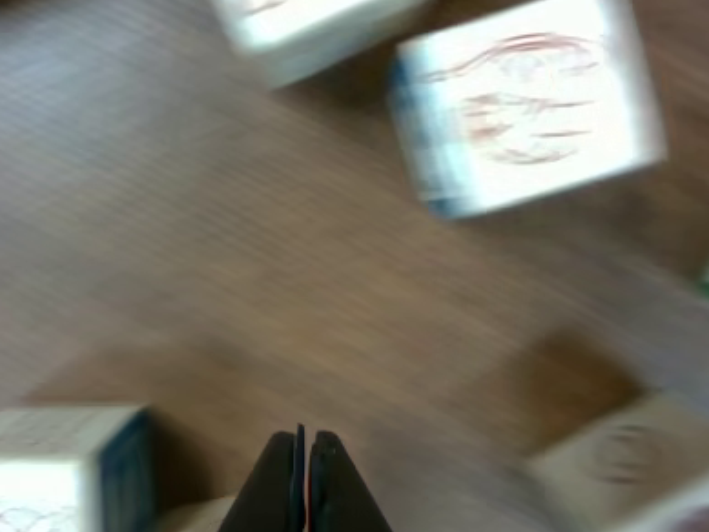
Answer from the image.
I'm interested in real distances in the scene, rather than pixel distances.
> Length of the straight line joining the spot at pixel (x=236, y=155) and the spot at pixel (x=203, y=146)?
About 0.7 centimeters.
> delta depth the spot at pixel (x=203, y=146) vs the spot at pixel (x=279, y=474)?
Around 4.4 centimeters, I think.
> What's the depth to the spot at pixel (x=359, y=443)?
Estimated at 12.8 centimeters.
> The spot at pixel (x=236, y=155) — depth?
Close to 12.1 centimeters.
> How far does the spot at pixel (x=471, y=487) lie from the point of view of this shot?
13.0 centimeters from the camera.
